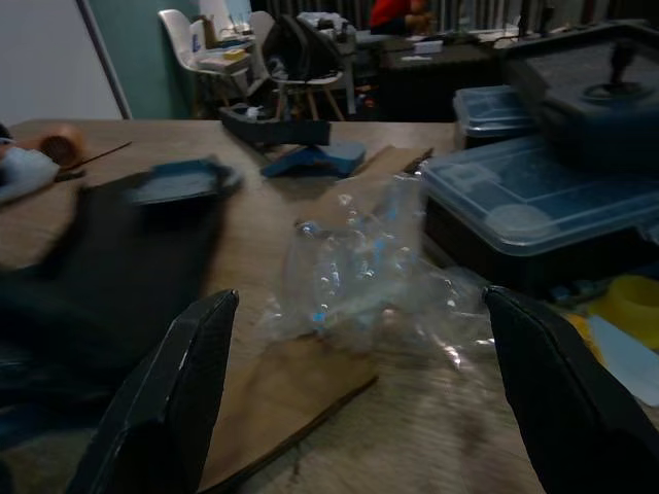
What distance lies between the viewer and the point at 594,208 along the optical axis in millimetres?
167

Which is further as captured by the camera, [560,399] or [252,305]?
[252,305]

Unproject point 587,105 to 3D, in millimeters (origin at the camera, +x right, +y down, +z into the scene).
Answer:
(110, -56, 174)

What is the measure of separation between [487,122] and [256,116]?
0.259m

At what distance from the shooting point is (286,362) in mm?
179

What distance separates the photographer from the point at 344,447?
14.2 cm

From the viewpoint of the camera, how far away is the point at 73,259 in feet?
0.919

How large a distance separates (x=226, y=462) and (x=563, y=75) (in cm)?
25.5

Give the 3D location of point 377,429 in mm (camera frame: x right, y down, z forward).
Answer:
(18, 68, 147)

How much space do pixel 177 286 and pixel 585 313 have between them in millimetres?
204

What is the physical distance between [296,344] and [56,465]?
0.098m

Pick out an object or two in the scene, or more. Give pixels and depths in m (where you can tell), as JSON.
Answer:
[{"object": "cases", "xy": [535, 205], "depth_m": 0.176}, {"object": "crumpled plastic wrap", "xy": [360, 274]}]

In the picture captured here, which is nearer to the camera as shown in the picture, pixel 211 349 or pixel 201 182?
pixel 211 349

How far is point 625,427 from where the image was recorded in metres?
0.060

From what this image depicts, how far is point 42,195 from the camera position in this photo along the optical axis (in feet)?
1.279

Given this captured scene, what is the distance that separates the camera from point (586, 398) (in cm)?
6.5

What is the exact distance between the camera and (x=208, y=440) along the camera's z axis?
0.080m

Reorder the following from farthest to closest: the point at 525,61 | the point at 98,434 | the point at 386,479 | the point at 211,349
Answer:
the point at 525,61
the point at 386,479
the point at 211,349
the point at 98,434
